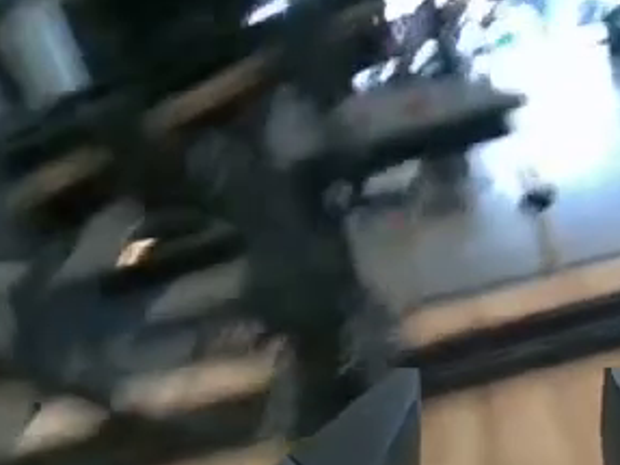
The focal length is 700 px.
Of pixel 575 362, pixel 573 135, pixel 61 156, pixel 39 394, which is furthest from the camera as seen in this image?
pixel 573 135

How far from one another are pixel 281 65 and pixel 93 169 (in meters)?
0.085

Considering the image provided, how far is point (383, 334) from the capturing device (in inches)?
27.30

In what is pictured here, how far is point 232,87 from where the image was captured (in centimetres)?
30.6

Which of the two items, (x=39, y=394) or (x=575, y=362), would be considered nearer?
(x=575, y=362)

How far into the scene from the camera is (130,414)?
2.088ft

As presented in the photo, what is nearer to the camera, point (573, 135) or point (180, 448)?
point (180, 448)

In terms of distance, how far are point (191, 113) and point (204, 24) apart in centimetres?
3.5

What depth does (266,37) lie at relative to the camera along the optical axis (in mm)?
302

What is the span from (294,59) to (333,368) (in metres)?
0.370

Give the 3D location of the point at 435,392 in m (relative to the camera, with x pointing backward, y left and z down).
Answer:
(-0.608, -0.112, 0.142)

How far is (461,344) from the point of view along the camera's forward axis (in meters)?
0.645

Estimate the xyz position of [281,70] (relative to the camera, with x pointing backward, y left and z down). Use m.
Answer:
(-0.307, 0.010, -0.068)

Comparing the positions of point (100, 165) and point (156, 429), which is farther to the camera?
point (156, 429)

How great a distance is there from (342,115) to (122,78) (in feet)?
0.283

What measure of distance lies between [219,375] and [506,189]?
330.2cm

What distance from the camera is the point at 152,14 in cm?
29.7

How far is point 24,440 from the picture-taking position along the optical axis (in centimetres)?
76.3

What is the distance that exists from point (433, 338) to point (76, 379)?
12.56 inches

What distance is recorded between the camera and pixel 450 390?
606 millimetres

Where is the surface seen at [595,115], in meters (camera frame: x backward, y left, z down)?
(-4.738, -2.016, -0.836)

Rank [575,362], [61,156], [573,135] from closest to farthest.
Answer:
[61,156]
[575,362]
[573,135]

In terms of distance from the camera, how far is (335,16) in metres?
0.298
